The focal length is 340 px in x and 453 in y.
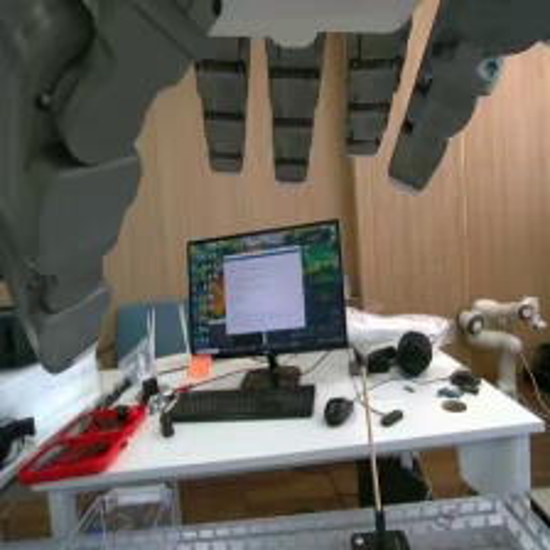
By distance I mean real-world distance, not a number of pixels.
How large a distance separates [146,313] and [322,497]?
5.183 feet

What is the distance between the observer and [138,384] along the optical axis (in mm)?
1223

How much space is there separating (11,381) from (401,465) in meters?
1.22

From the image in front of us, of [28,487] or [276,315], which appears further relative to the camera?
[276,315]

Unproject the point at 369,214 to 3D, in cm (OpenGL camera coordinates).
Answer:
(67.3, 32.9, -248.6)

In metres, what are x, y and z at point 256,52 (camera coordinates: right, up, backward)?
(-0.179, 1.363, -2.738)

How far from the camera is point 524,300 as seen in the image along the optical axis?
2348 millimetres

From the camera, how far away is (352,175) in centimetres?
259.4

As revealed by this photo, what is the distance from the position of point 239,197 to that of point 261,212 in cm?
20.2

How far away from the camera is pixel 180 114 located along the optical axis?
275.0 centimetres

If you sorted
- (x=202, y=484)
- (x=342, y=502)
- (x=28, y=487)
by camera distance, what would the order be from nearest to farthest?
(x=28, y=487), (x=342, y=502), (x=202, y=484)

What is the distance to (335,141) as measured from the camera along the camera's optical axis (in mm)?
2743

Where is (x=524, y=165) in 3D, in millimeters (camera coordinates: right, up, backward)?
(1900, 630, -2576)

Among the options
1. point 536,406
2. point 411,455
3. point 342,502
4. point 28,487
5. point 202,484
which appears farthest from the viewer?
point 536,406

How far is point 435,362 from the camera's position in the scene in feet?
3.63

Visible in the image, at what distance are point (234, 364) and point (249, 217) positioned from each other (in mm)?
1549

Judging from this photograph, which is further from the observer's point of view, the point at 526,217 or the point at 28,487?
the point at 526,217

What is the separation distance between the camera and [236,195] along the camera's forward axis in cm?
275.0

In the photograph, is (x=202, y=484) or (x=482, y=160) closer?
(x=202, y=484)

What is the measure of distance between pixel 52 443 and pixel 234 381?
534 mm

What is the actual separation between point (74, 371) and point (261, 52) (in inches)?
90.84

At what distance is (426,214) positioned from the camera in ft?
8.18

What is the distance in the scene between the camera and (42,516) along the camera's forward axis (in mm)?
1936
